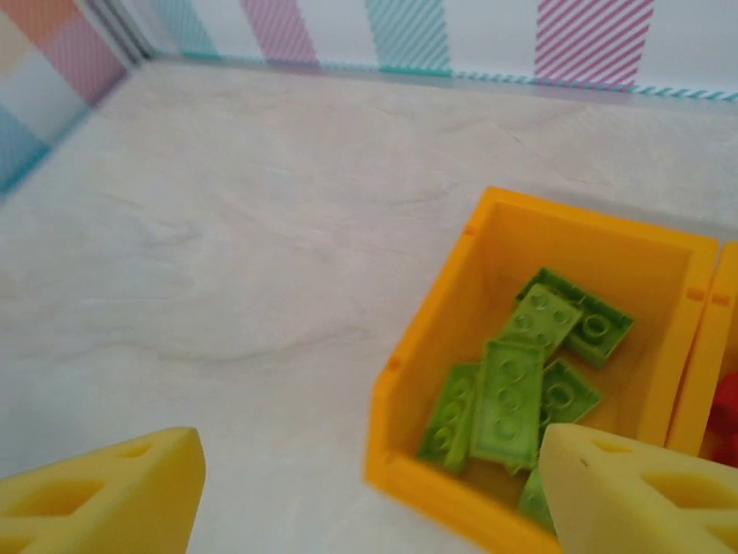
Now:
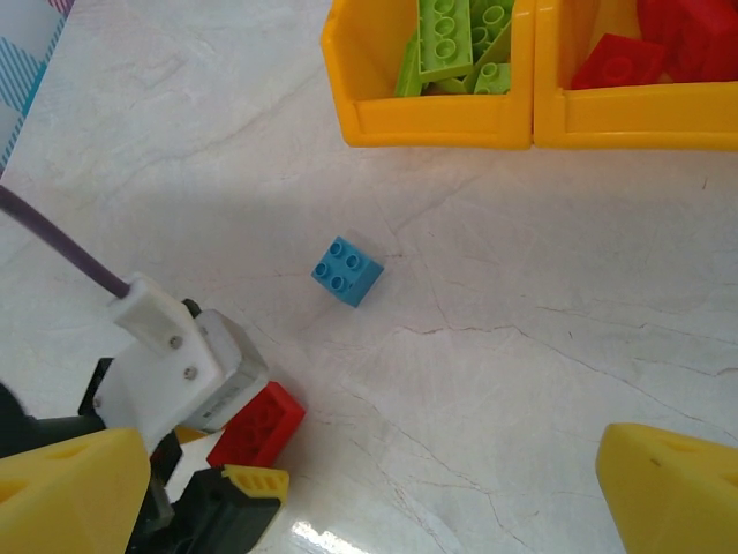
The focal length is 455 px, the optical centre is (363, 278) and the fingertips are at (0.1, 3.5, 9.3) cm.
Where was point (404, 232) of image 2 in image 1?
out of view
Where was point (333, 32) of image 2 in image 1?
[390, 389]
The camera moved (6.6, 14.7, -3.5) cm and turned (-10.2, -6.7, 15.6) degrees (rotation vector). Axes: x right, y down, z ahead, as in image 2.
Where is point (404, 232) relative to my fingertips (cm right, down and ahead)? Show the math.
Same point in image 1: out of view, so can't triangulate
Estimated depth ≈ 29.2 cm
Right of the camera = (x - centre x) * depth / focal length = (404 - 363) * 29.2 / 455 = 2.6 cm
Down from the camera = (y - centre y) * depth / focal length = (232 - 278) * 29.2 / 455 = -3.0 cm
Offset = (right, down, depth) - fingertips = (2.6, -3.0, 29.2) - (0.1, 3.5, 9.3) = (2.5, -6.5, 19.9) cm
Would closing now pinch that exact spot? no
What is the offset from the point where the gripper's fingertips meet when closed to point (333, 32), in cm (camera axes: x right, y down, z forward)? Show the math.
Same point in image 1: (390, 389)
Lens distortion: small
With the camera's turn undone = (390, 389) rotated by (10.2, 6.7, -15.6) degrees = (460, 290)
Parallax in y = 290 - 32 = 258 px
Pixels from centre = 290 - 278 = 12 px
Depth = (focal length * move down - pixels from centre * move ahead) / parallax = (455 * 14.7 - 12 * (-3.5)) / 258 = (6688.5 - (-42)) / 258 = 6730.5 / 258 = 26.1 cm
Right of the camera = (x - centre x) * depth / focal length = (333 - 363) * 26.1 / 455 = -1.7 cm
Down from the camera = (y - centre y) * depth / focal length = (32 - 278) * 26.1 / 455 = -14.1 cm
Offset = (right, down, depth) - fingertips = (-1.7, -14.1, 26.1) - (0.1, 3.5, 9.3) = (-1.8, -17.6, 16.8) cm
Would closing now pinch that exact spot? no
